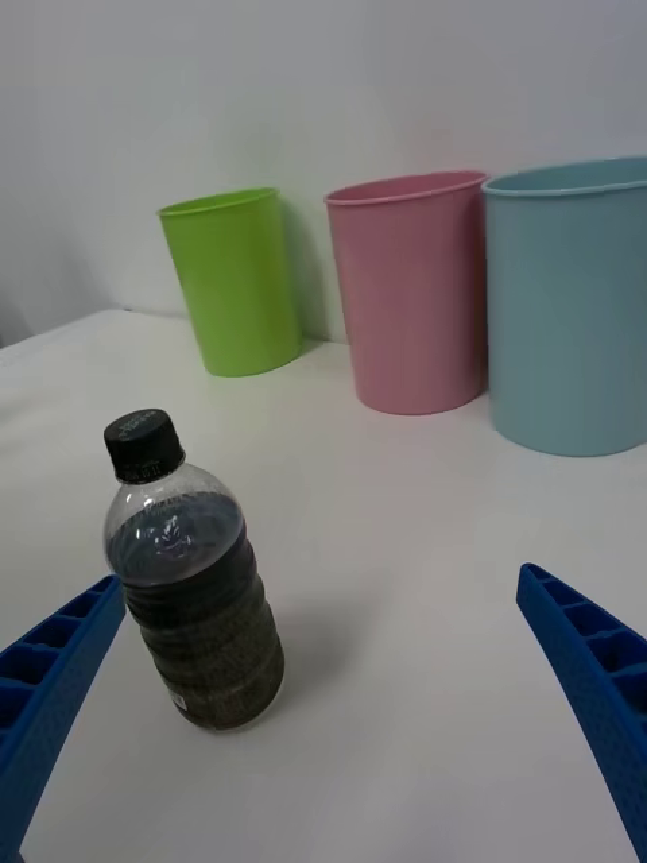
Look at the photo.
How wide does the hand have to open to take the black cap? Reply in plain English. Maybe 1.2 inches.
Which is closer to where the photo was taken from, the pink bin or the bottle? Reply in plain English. That's the bottle.
